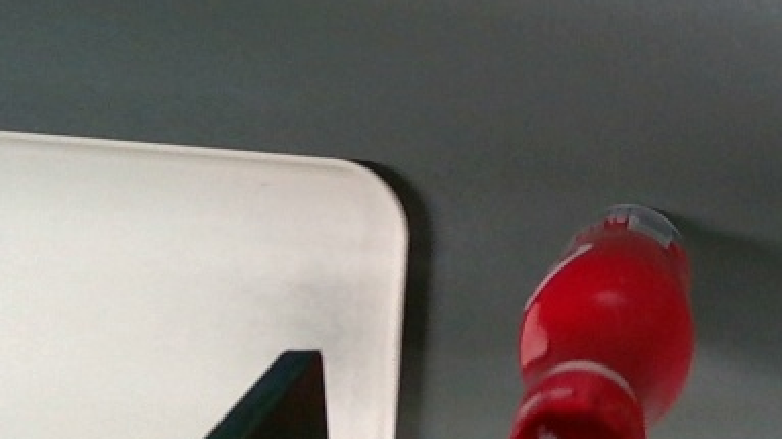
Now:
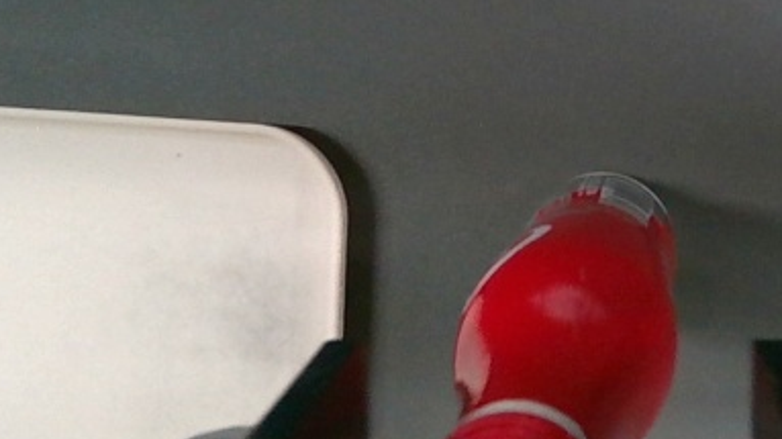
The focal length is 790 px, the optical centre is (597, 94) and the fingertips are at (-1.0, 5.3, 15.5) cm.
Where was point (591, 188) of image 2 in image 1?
[620, 217]
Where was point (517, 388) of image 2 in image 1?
[580, 353]
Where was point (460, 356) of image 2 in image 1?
[525, 340]
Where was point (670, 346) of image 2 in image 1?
[689, 340]
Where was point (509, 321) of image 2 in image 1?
[566, 310]
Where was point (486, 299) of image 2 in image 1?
[545, 297]
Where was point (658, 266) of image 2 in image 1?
[677, 280]
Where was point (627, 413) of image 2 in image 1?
[658, 386]
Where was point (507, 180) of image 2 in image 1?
[547, 210]
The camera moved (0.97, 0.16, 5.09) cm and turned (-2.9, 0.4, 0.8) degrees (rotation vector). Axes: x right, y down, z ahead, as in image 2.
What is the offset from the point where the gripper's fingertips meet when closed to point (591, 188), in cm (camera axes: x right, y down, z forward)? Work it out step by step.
In image 1: (620, 217)
Lens distortion: small
Without the rotation = (620, 217) rotated by (2.9, -0.4, -0.8) degrees = (616, 176)
Parallax in x = 616 − 591 = 25 px
Pixels from centre = 616 − 597 = 19 px
Depth = (focal length × move right − pixels from centre × move ahead) ÷ parallax = (790 × 0.97 − 19 × 5.09) ÷ 25 = (766.3 − 96.71) ÷ 25 = 669.59 ÷ 25 = 26.8 cm
Right of the camera = (x − centre x) × depth ÷ focal length = (591 − 597) × 26.8 ÷ 790 = -0.2 cm
Down from the camera = (y − centre y) × depth ÷ focal length = (188 − 94) × 26.8 ÷ 790 = 3.2 cm
From the fingertips = (right, down, depth) − fingertips = (-0.2, 3.2, 26.8) − (-1.0, 5.3, 15.5) = (0.8, -2.1, 11.3) cm
Is that point where the fingertips would close? no
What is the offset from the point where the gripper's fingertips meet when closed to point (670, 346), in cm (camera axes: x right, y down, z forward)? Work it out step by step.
In image 1: (689, 340)
Lens distortion: small
Without the rotation = (689, 340) rotated by (2.9, -0.4, -0.8) degrees = (685, 295)
Parallax in y = 295 − 346 = -51 px
Pixels from centre = 295 − 94 = 201 px
Depth = (focal length × move down − pixels from centre × move ahead) ÷ parallax = (790 × 0.16 − 201 × 5.09) ÷ (-51) = (126.4 − 1023.09) ÷ (-51) = -896.69 ÷ (-51) = 17.6 cm
Right of the camera = (x − centre x) × depth ÷ focal length = (670 − 597) × 17.6 ÷ 790 = 1.6 cm
Down from the camera = (y − centre y) × depth ÷ focal length = (346 − 94) × 17.6 ÷ 790 = 5.6 cm
From the fingertips = (right, down, depth) − fingertips = (1.6, 5.6, 17.6) − (-1.0, 5.3, 15.5) = (2.6, 0.3, 2.1) cm
Is that point where the fingertips would close? no
